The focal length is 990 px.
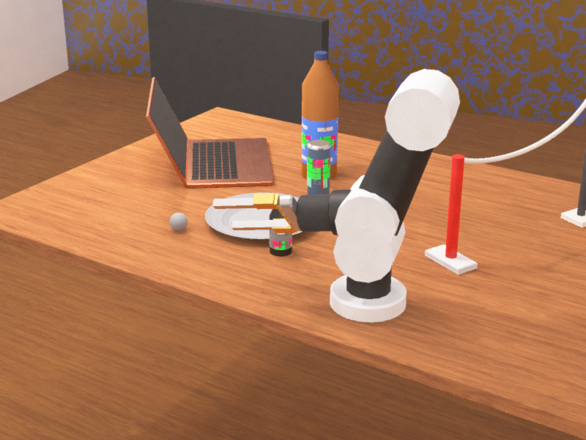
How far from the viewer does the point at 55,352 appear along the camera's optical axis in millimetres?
3179

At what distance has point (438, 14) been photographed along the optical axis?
525.7 cm

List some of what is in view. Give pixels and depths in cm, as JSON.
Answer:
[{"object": "can", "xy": [319, 167], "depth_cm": 228.3}, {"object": "ball", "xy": [178, 221], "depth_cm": 214.0}]

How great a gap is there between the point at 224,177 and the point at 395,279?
675 millimetres

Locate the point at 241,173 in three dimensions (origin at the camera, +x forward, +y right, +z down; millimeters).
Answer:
(2443, -128, -115)

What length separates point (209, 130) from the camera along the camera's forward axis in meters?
2.774

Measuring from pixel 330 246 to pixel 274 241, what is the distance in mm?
131

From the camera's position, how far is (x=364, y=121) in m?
5.285

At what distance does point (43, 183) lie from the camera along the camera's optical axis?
7.912 ft

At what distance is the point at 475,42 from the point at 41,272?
2.713m

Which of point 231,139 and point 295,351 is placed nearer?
point 231,139

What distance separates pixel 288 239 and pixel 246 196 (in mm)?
288

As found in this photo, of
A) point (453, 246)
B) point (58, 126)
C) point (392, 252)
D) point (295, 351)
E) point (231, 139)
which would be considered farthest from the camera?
point (58, 126)

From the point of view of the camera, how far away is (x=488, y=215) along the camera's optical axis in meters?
2.240

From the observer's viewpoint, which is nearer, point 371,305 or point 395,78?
point 371,305

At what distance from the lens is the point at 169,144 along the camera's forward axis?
2380 mm

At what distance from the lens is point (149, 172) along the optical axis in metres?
2.479

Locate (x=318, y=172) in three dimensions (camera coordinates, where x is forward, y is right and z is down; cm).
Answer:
(228.8, 5.8, -10.9)
